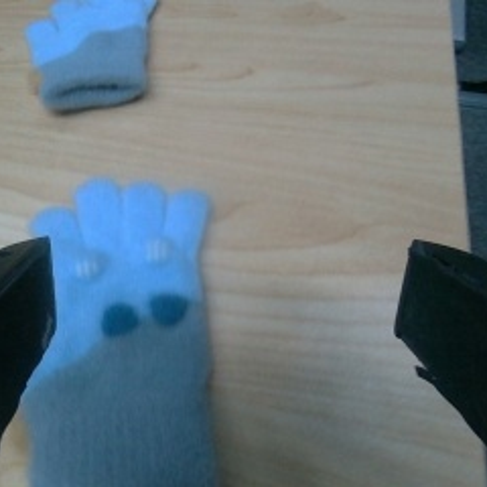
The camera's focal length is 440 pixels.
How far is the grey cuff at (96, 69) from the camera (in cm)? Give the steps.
Physical span ~ 5.6 cm
Edge pixels: (42, 77), (145, 63)
Span in pixels = sqrt((145 - 42)**2 + (77 - 63)**2) = 104 px
Depth = focal length * physical span / span in pixels = 440 * 5.6 / 104 = 23.7 cm
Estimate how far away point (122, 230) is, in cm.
18.5
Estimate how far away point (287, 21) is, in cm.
27.8
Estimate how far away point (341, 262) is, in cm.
17.7
